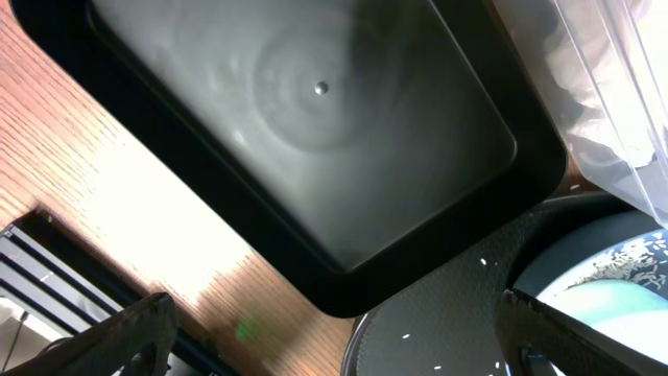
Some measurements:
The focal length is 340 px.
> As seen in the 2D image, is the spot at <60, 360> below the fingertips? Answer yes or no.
yes
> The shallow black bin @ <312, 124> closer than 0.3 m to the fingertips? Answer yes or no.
yes
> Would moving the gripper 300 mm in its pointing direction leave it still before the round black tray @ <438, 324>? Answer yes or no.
no
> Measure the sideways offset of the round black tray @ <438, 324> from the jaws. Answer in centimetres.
9.0 cm to the right
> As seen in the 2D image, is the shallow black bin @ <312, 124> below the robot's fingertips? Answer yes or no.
no
